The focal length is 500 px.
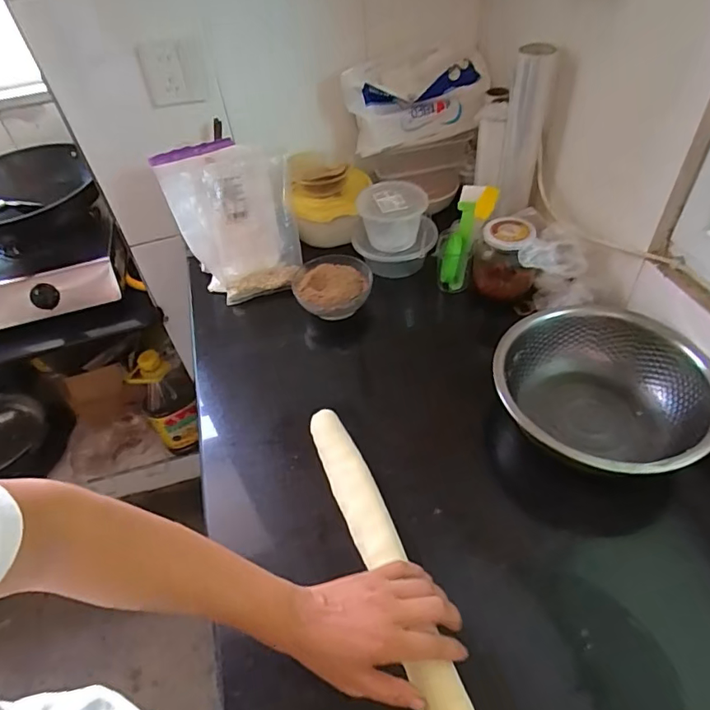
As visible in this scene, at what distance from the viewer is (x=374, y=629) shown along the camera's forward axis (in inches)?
15.78

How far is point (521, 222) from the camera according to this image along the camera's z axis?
2.302ft

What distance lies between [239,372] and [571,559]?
46.7 cm

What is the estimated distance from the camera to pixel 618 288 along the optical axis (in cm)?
66.7

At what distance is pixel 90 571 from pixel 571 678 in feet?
1.334

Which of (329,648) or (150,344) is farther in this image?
(150,344)

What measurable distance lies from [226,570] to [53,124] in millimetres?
1126

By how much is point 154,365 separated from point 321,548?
0.842 m

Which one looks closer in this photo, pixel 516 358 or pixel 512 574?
pixel 512 574

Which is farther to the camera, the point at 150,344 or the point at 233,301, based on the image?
the point at 150,344

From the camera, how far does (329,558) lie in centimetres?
52.5

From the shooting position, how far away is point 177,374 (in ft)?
4.515

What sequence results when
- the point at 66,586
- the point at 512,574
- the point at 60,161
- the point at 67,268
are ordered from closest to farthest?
the point at 66,586, the point at 512,574, the point at 67,268, the point at 60,161

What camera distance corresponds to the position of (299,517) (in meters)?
0.564

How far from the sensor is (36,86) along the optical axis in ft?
3.430

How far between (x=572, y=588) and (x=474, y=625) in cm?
10.0

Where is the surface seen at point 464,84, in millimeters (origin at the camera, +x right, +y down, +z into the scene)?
(171, -421, 782)

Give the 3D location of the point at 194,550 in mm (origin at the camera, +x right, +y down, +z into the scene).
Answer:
(-123, 150, 385)

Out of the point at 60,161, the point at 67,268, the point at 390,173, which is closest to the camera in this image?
the point at 390,173

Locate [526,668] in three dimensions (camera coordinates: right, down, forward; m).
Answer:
(0.153, 0.279, 0.448)

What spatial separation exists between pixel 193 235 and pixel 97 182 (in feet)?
0.944

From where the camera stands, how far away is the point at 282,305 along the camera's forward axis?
0.855 meters

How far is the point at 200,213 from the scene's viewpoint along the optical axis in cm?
77.2
